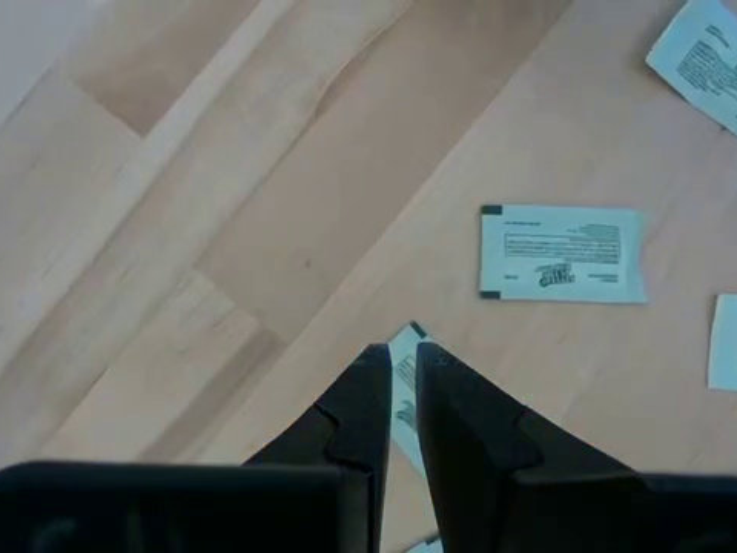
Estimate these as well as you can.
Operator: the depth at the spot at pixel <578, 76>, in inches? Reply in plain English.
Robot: The spot at pixel <578, 76> lies at roughly 7.6 inches from the camera.
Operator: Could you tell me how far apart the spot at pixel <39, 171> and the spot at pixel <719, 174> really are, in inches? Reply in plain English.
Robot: Measured point to point, the spot at pixel <39, 171> and the spot at pixel <719, 174> are 10.1 inches apart.
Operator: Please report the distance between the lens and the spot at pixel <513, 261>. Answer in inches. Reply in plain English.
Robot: The range from the camera to the spot at pixel <513, 261> is 7.4 inches.
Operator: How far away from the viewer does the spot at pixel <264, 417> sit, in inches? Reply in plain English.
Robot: The spot at pixel <264, 417> appears at a camera distance of 7.0 inches.
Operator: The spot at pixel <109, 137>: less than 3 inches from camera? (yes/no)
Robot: no
